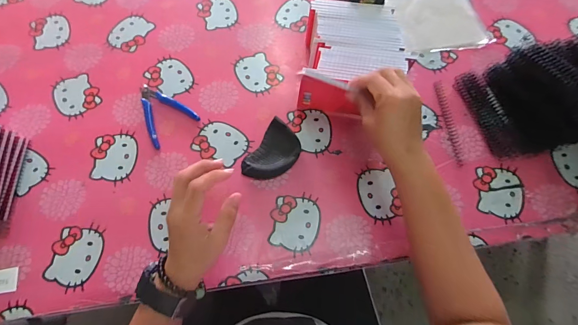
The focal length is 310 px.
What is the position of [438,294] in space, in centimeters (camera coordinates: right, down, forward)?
(16.9, 15.0, 36.6)

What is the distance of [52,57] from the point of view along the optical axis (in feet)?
1.751

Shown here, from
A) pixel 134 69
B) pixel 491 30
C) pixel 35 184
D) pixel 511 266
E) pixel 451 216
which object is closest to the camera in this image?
pixel 451 216

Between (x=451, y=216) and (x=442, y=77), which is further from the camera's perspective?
(x=442, y=77)

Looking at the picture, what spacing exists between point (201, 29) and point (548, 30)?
0.654 metres

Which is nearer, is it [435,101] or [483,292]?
[483,292]

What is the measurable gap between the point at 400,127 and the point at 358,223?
18.3 centimetres

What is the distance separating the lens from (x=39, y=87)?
509mm

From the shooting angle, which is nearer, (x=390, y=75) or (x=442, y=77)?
(x=390, y=75)

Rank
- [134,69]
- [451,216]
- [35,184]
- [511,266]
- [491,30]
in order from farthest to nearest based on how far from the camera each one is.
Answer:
[511,266], [491,30], [134,69], [35,184], [451,216]

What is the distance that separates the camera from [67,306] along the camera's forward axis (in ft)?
1.353

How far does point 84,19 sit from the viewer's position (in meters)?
0.564

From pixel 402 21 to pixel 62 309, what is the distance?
2.423ft

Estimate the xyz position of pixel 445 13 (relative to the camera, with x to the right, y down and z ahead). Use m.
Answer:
(0.304, -0.291, 0.613)

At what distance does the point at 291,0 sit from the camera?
0.601 m

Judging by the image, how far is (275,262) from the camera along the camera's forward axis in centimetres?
44.7

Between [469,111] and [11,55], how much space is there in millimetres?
819

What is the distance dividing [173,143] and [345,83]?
287 millimetres

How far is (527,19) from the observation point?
615mm

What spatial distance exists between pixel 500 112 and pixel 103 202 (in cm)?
65.5

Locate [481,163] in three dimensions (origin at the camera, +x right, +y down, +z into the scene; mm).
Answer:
(304, 1, 510)

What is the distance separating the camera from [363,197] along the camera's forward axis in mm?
486

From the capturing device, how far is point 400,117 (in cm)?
34.1
